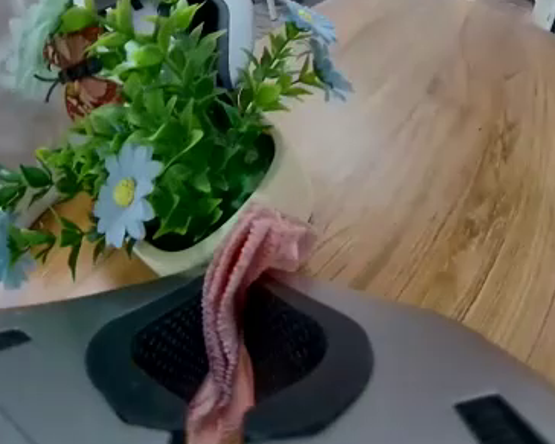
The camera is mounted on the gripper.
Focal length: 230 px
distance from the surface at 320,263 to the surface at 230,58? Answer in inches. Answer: ~5.9 inches
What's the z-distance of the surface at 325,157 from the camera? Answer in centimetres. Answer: It's 20.3 centimetres away.
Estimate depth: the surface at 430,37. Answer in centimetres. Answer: Maybe 24.3 centimetres.
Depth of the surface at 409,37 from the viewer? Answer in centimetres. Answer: It's roughly 25.0 centimetres from the lens.
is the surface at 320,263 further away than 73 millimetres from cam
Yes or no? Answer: yes
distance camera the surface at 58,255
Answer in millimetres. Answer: It's 204 millimetres away.
